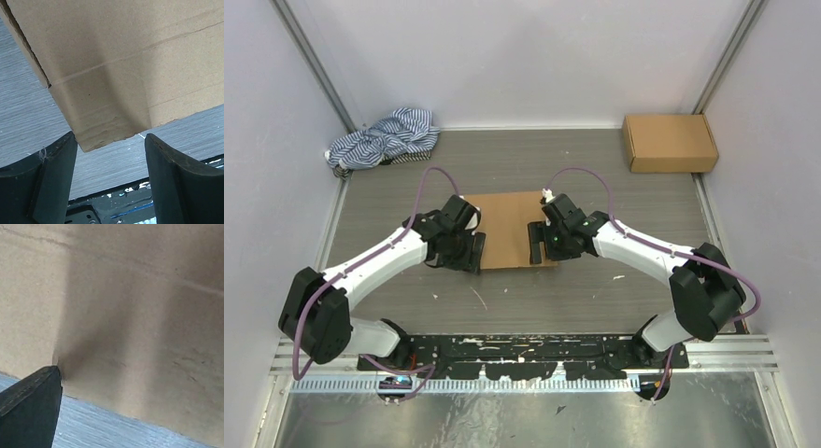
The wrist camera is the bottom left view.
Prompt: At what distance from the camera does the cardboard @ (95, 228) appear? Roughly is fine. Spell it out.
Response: Thirteen centimetres

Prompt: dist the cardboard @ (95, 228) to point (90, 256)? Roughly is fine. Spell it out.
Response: One centimetre

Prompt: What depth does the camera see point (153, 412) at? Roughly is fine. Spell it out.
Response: Fifteen centimetres

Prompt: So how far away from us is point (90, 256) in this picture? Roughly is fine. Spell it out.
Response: Thirteen centimetres

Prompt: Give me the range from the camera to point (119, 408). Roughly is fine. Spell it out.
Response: Fifteen centimetres

